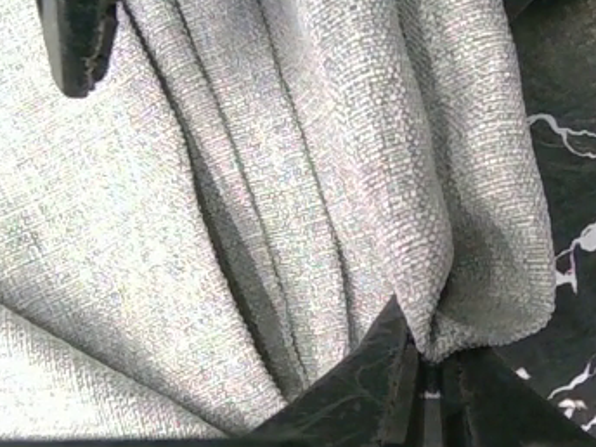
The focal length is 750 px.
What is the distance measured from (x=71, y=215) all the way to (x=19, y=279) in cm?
1.9

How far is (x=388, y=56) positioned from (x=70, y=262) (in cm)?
9.0

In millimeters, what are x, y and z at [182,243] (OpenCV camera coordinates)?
(-23, 4, 167)

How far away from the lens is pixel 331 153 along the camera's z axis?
0.152 m

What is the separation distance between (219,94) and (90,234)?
4.2cm

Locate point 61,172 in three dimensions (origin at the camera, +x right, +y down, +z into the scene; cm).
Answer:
(-4.9, -1.1, 17.4)

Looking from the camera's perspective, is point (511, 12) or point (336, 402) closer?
point (336, 402)

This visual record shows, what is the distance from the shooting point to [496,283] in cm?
13.2

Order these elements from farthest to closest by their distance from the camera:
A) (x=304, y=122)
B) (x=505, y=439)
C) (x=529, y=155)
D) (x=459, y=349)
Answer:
(x=304, y=122) > (x=529, y=155) > (x=459, y=349) > (x=505, y=439)

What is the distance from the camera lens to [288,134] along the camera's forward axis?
0.523 feet

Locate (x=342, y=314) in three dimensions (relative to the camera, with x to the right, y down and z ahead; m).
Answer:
(0.010, 0.019, 0.161)

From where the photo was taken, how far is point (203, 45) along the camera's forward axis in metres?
0.163

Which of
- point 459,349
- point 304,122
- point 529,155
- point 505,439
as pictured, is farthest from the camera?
point 304,122

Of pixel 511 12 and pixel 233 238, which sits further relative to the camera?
pixel 233 238

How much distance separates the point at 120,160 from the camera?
0.169 m

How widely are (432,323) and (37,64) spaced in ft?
0.339

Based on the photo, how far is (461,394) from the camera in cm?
9.2

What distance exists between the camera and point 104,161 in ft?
0.559

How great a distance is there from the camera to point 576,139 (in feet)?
0.531

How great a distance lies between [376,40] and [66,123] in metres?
0.078

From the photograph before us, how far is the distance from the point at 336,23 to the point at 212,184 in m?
0.053

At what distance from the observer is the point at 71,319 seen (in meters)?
0.177

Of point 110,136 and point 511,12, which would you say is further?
point 110,136
